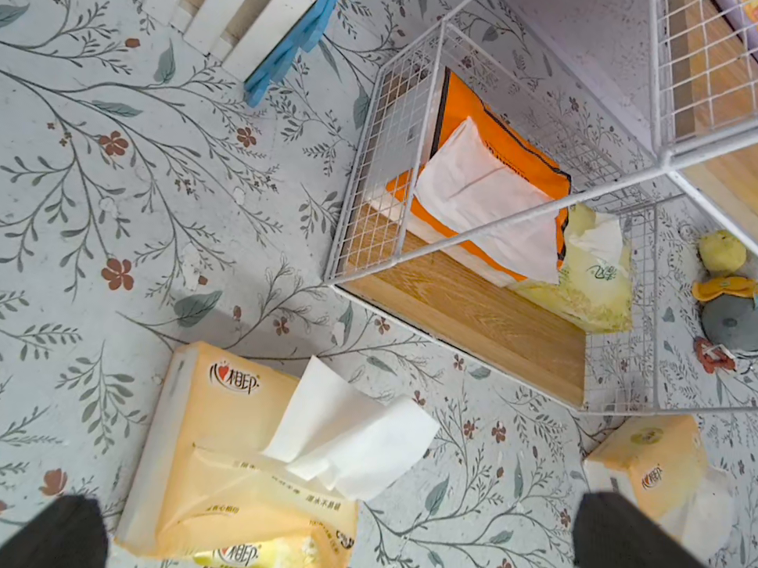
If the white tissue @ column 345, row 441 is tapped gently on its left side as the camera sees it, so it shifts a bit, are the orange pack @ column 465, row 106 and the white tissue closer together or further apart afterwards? Closer together.
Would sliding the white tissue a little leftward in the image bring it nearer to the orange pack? No.
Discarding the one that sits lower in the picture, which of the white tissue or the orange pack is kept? The orange pack.
